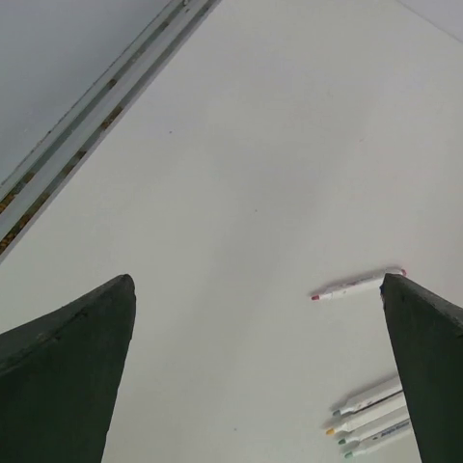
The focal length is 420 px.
the white pen @ (368,282) lateral offset (mm):
right: 112
depth reading for the white pen @ (368,282) (mm):
438
